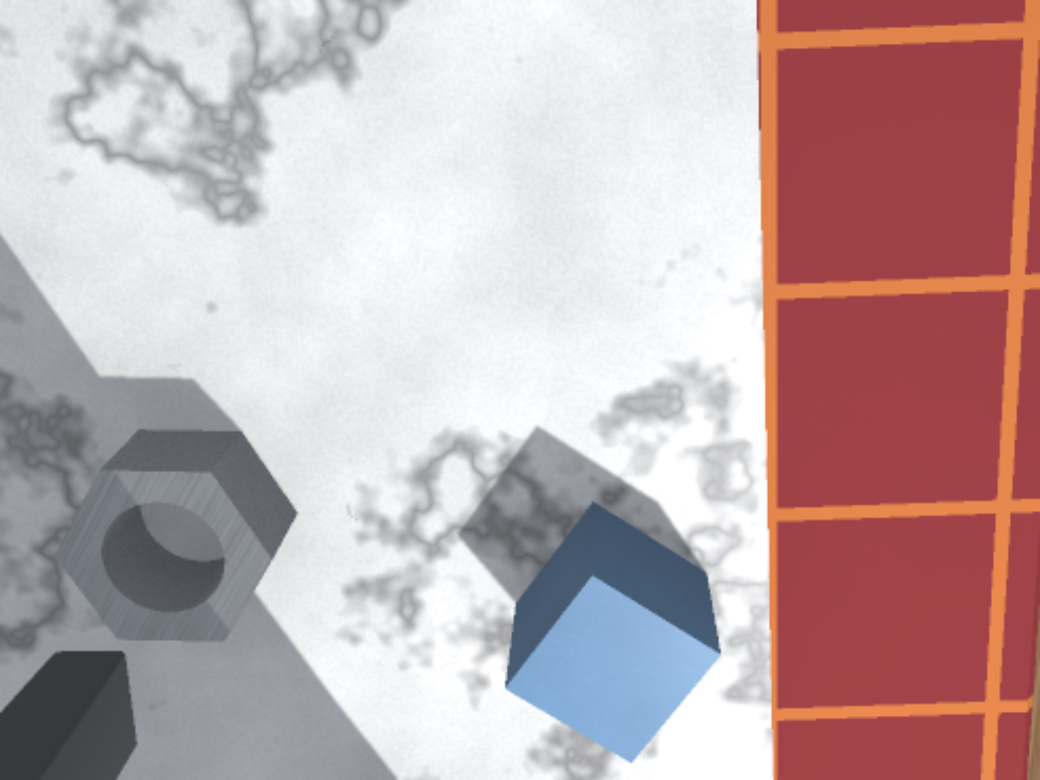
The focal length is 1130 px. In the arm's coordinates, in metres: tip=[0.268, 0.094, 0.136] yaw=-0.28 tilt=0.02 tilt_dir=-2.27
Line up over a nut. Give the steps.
Nut: pixel (157, 576)
Where the gripper would land: (598, 265)
Gap right in the image ~ -0.096 m
Gap up in the image ~ -0.065 m
Image right, in the arm's axes = (cos(yaw), sin(yaw)) = (cos(-0.28), sin(-0.28)) = (0.961, -0.276)
Image up, in the arm's axes = (-sin(yaw), cos(yaw)) = (0.276, 0.961)
Move = gap right * image right + gap up * image up = -0.096 * (0.961, -0.276) + (-0.065) * (0.276, 0.961) = (-0.110, -0.036) m
New position = tip + move = (0.268, 0.094) + (-0.110, -0.036) = (0.158, 0.058) m
Length of the move = sqrt((-0.110)**2 + (-0.036)**2) = 0.116 m
Lined up already (within 0.02 m)? 0.116 >= 0.02, so no
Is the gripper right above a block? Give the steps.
Block: pixel (611, 633)
Where the gripper would land: (598, 265)
Gap right in the image ~ 0.001 m
Gap up in the image ~ -0.066 m
Image right, in the arm's axes = (cos(yaw), sin(yaw)) = (cos(-0.28), sin(-0.28)) = (0.961, -0.276)
Image up, in the arm's axes = (-sin(yaw), cos(yaw)) = (0.276, 0.961)
Move = gap right * image right + gap up * image up = 0.001 * (0.961, -0.276) + (-0.066) * (0.276, 0.961) = (-0.017, -0.064) m
New position = tip + move = (0.268, 0.094) + (-0.017, -0.064) = (0.251, 0.030) m
Length of the move = sqrt((-0.017)**2 + (-0.064)**2) = 0.066 m
Lined up (within 0.02 m)? 0.066 >= 0.02, so no
